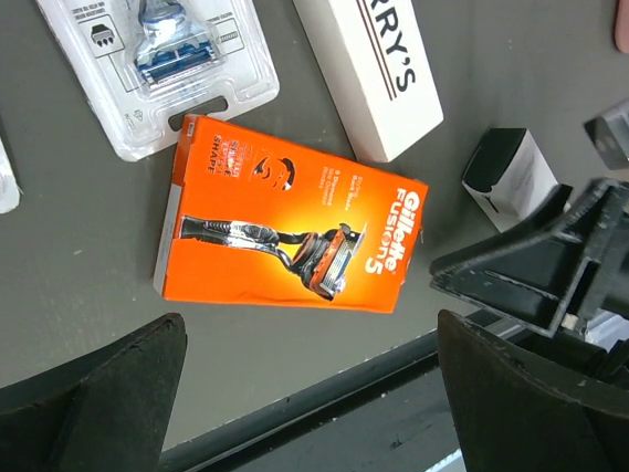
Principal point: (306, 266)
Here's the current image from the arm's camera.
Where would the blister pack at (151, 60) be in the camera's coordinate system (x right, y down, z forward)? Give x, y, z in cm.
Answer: [-7.7, -10.3, 21.4]
